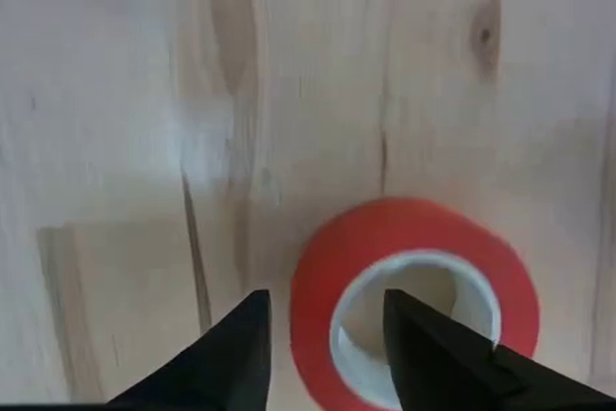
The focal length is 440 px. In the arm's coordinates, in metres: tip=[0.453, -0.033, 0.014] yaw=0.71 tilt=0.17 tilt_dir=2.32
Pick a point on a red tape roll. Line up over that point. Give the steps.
Red tape roll: at (419, 235)
Where the gripper would land: (335, 303)
Offset right in the image ≈ 0.022 m
Offset up in the image ≈ 0.018 m
Image right, in the arm's axes = (cos(yaw), sin(yaw)) = (cos(0.71), sin(0.71)) = (0.758, 0.652)
Image up, in the arm's axes = (-sin(yaw), cos(yaw)) = (-0.652, 0.758)
Move = offset right × image right + offset up × image up = 0.022 × (0.758, 0.652) + 0.018 × (-0.652, 0.758) = (0.005, 0.028) m
Goal = tip + move = (0.453, -0.033) + (0.005, 0.028) = (0.458, -0.005) m
Distance to move = √(0.005² + 0.028²) = 0.028 m
Lined up already (within 0.02 m)? 0.028 ≥ 0.02, so no
